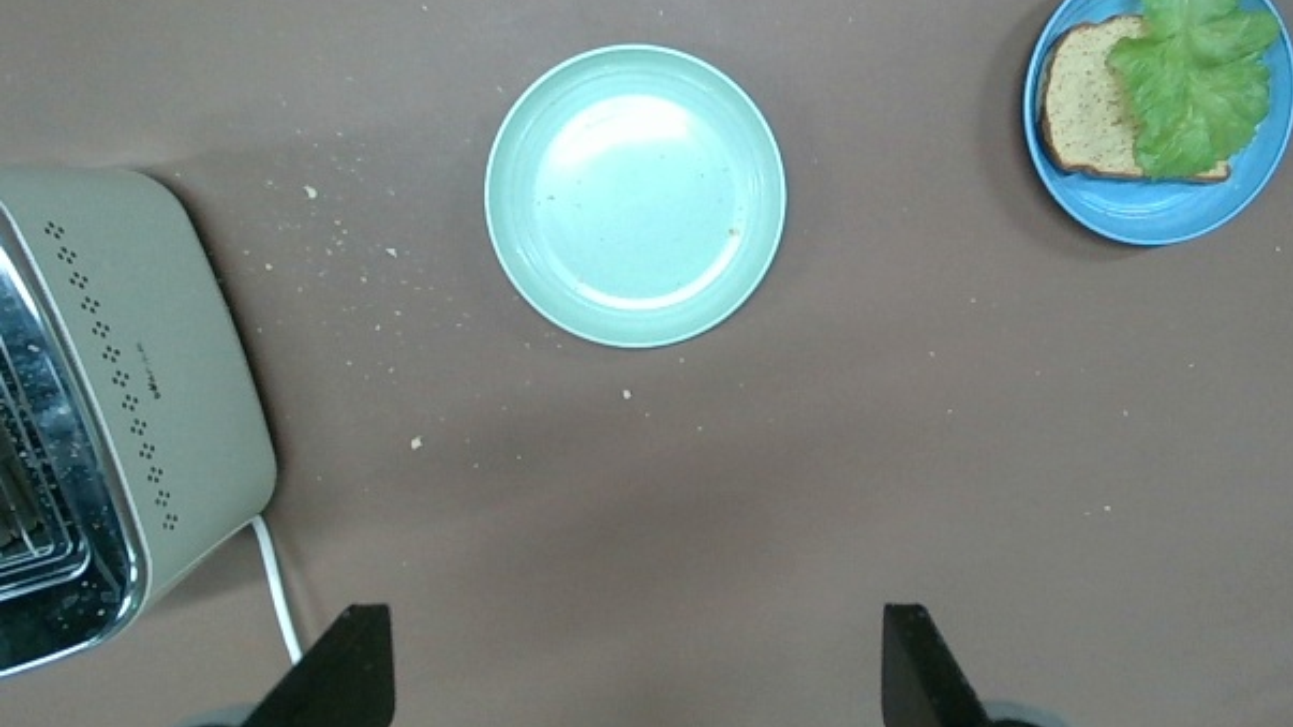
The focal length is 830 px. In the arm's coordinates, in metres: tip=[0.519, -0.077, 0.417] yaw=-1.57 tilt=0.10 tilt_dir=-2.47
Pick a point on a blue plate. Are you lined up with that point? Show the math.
Blue plate: at (635, 181)
Where the gripper would land: (641, 299)
Error right in the picture ≈ -0.002 m
Error up in the picture ≈ 0.081 m
Picture right, in the arm's axes = (cos(yaw), sin(yaw)) = (cos(-1.57), sin(-1.57)) = (0.001, -1.000)
Picture up, in the arm's axes = (-sin(yaw), cos(yaw)) = (1.000, 0.001)
Move = error right * picture right + error up * picture up = -0.002 * (0.001, -1.000) + 0.081 * (1.000, 0.001) = (0.081, 0.002) m
Target = tip + move = (0.519, -0.077) + (0.081, 0.002) = (0.600, -0.075) m
Length of the move = sqrt(0.081^2 + 0.002^2) = 0.081 m
Lined up (within 0.02 m)? 0.081 >= 0.02, so no
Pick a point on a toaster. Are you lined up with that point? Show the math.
Toaster: at (136, 442)
Where the gripper would land: (641, 299)
Error right in the picture ≈ -0.258 m
Error up in the picture ≈ -0.042 m
Picture right, in the arm's axes = (cos(yaw), sin(yaw)) = (cos(-1.57), sin(-1.57)) = (0.001, -1.000)
Picture up, in the arm's axes = (-sin(yaw), cos(yaw)) = (1.000, 0.001)
Move = error right * picture right + error up * picture up = -0.258 * (0.001, -1.000) + (-0.042) * (1.000, 0.001) = (-0.042, 0.258) m
Target = tip + move = (0.519, -0.077) + (-0.042, 0.258) = (0.477, 0.181) m
Length of the move = sqrt((-0.042)^2 + 0.258^2) = 0.261 m
Lined up (within 0.02 m)? 0.261 >= 0.02, so no
